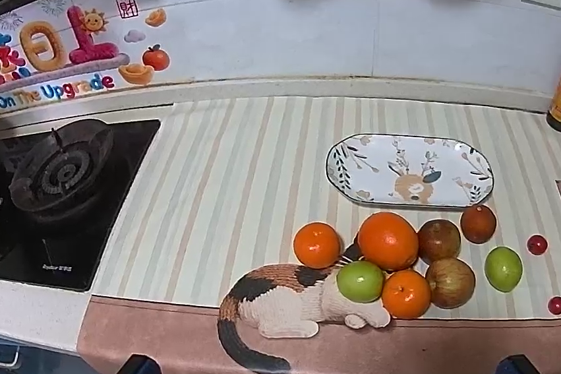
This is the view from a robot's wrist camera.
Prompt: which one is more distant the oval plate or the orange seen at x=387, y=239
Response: The oval plate

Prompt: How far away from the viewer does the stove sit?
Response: 63.8 centimeters

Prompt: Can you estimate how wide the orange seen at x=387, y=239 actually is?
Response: 8.7 centimeters

